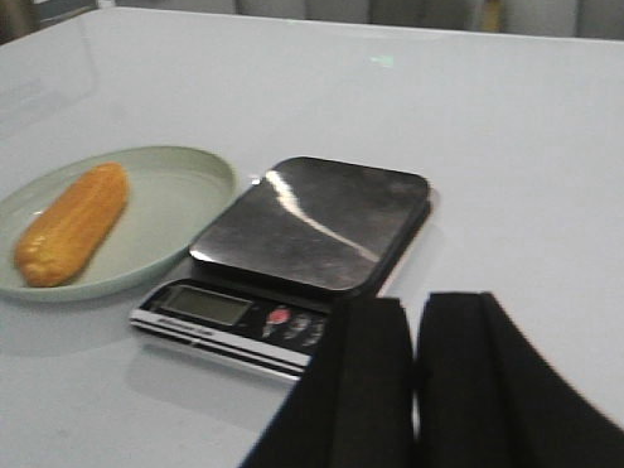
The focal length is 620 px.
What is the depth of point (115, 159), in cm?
57.3
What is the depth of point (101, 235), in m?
0.480
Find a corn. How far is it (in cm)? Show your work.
Location: (57, 244)
Opposite edges: (53, 203), (96, 247)
Size in the image = sqrt((96 - 53)^2 + (247 - 203)^2) = 62 px
Actual size: about 4.6 cm
Depth = focal length * actual size / size in the image = 620 * 4.6 / 62 = 46.0 cm
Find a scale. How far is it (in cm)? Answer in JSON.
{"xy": [315, 236], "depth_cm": 42.6}
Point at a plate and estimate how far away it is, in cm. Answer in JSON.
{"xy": [180, 186], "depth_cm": 54.9}
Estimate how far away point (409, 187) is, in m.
0.471
